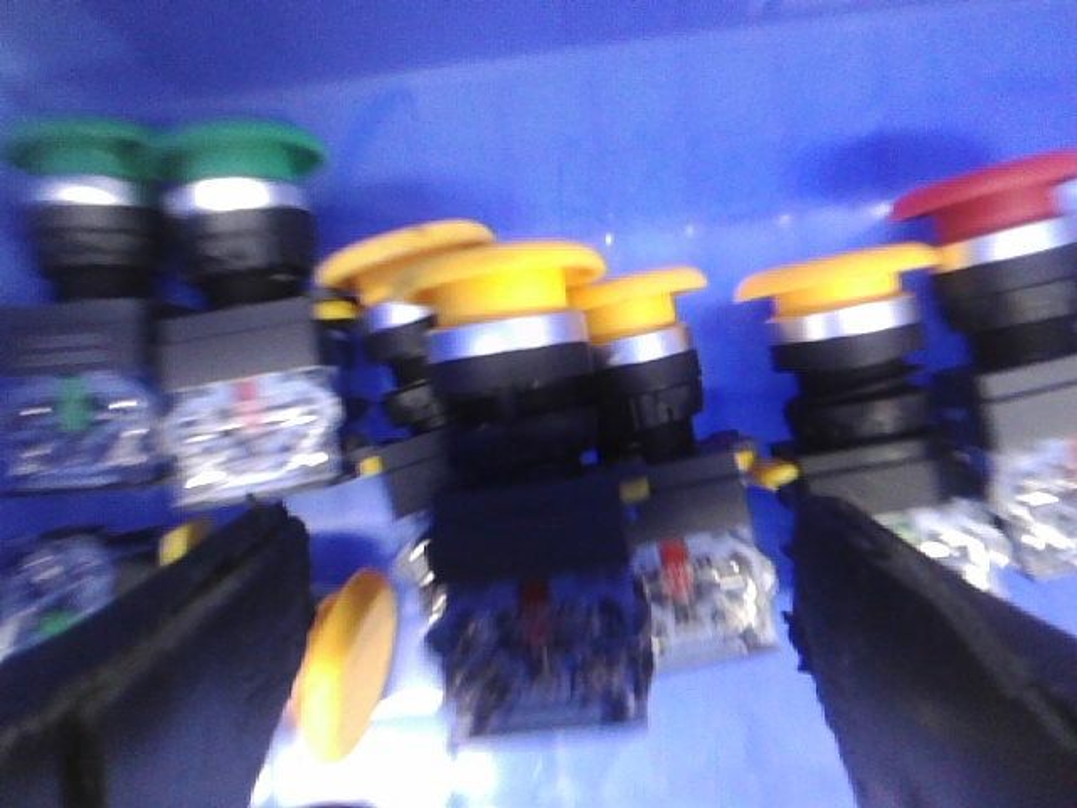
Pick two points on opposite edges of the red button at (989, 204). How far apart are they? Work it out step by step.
Actual size: about 1.2 cm
Edge pixels: (981, 170), (996, 231)
Size in the image = sqrt((996 - 981)^2 + (231 - 170)^2) = 63 px
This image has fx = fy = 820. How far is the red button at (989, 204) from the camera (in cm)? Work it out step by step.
Distance = focal length * actual size / size in the image = 820 * 1.2 / 63 = 15.6 cm
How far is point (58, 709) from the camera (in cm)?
6.2
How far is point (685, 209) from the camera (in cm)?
18.9
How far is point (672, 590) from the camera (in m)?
0.157
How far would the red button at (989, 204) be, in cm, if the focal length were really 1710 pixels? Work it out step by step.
Distance = focal length * actual size / size in the image = 1710 * 1.2 / 63 = 32.6 cm
